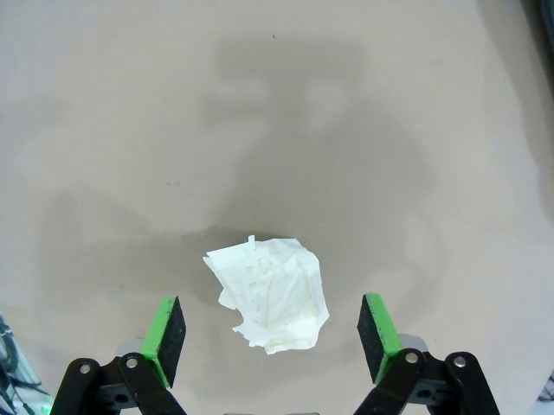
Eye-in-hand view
Looking at point column 451, row 347 and point column 190, row 31, what sits nearer the lens is point column 190, row 31.
The bare bench near column 277, row 112 has a depth from the camera of 15.9 cm.
From the camera, point column 414, row 273 is more distant than point column 78, row 123 by 3.4 cm.
In terms of distance to the camera, between point column 45, row 190 and point column 68, row 58 the larger belongs to point column 45, row 190.
Measured in 3D, the distance from the bare bench near column 277, row 112 to point column 45, row 190 is 15.9 cm.
In this image, the depth of point column 251, row 19 is roughly 14.4 cm.
